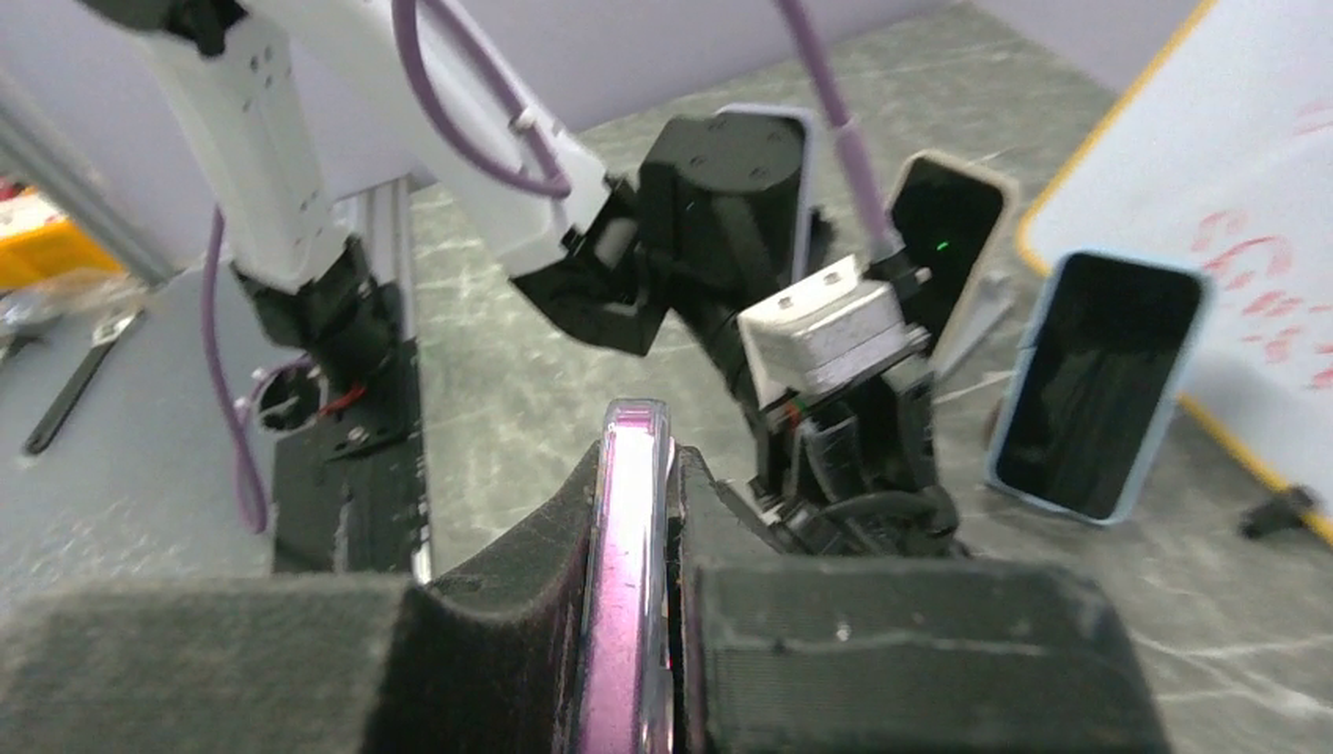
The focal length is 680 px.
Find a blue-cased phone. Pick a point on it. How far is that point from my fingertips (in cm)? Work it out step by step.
Where the fingertips would meet: pixel (652, 459), depth: about 14.9 cm
Blue-cased phone: pixel (1123, 305), depth: about 35.5 cm
Forward = object depth - fingertip depth = 35.5 - 14.9 = 20.6 cm
Right of the fingertips: about 23.9 cm
Down from the fingertips: about -5.5 cm
Total distance = sqrt(forward^2 + right^2 + down^2) = sqrt(20.6^2 + 23.9^2 + (-5.5)^2) = 32.0 cm
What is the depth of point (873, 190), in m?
0.234
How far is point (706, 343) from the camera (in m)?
0.348
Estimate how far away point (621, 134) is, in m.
0.777
